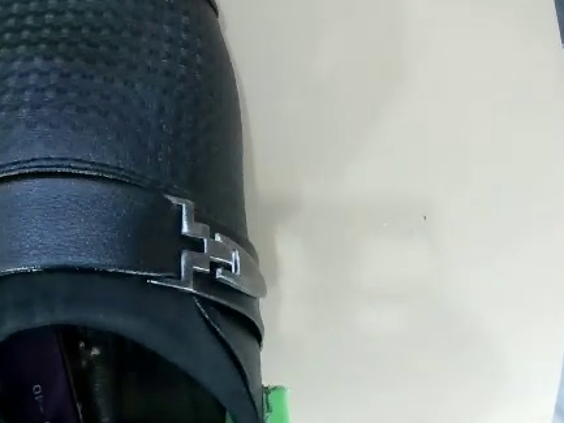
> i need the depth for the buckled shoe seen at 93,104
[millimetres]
Approximately 99mm.
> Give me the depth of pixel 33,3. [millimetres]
It's about 101mm away.
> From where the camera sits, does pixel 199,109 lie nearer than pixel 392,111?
Yes.
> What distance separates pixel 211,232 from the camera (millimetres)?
The depth is 108mm.
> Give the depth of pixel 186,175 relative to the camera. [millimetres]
Depth: 108mm.
